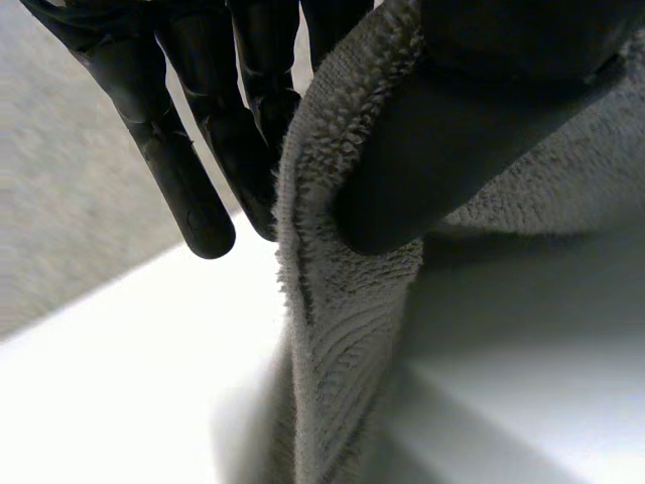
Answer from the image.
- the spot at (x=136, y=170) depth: 584 mm
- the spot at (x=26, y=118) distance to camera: 516 mm
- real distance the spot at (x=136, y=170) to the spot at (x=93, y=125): 81 mm
